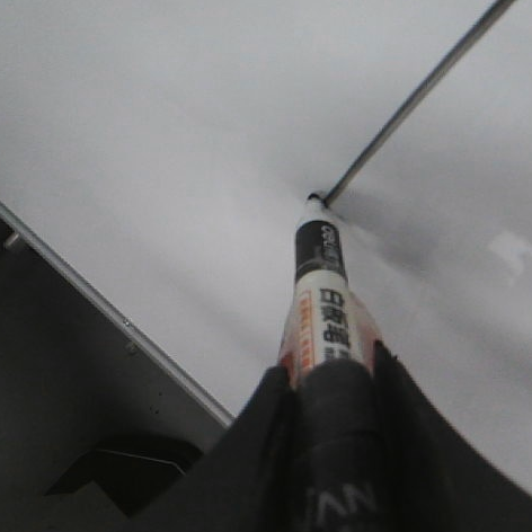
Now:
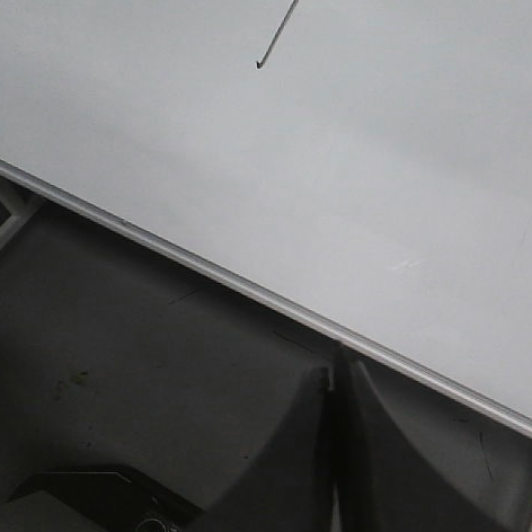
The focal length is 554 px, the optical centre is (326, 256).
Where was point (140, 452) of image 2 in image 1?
[207, 429]
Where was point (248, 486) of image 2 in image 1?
on the gripper
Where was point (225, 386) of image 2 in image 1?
hidden
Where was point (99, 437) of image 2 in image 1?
[169, 404]
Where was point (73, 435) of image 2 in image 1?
[144, 396]
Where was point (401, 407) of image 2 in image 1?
hidden
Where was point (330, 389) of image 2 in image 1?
on the gripper
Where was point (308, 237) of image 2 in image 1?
hidden
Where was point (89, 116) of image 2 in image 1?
[70, 179]
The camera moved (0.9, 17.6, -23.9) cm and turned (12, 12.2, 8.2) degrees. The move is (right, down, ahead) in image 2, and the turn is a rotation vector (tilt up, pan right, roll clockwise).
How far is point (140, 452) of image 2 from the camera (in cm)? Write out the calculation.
Match in image 1: (207, 429)
Lens distortion: small
Corrected for the turn = (207, 429) rotated by (-12, -12.2, -8.2) degrees = (97, 614)
Shift in y = 614 - 452 = 162 px
Pixels from centre = 614 - 256 = 358 px
Depth = (focal length · move down - pixels from centre · move ahead) / shift = (554 · 17.6 - 358 · (-23.9)) / 162 = (9750.4 - (-8556.2)) / 162 = 18306.6 / 162 = 113.0 cm
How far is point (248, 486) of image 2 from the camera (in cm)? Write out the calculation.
Match in image 1: it moves with the camera, so can't triangulate
Estimated depth ≈ 7.2 cm
